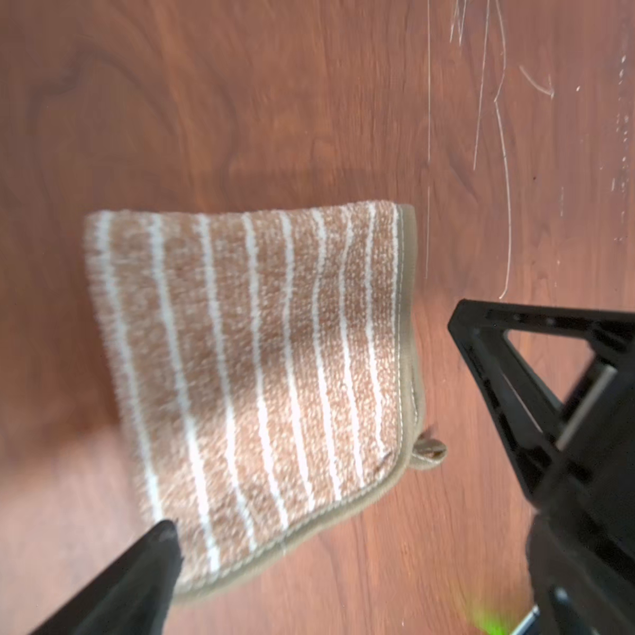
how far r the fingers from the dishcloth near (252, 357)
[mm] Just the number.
75
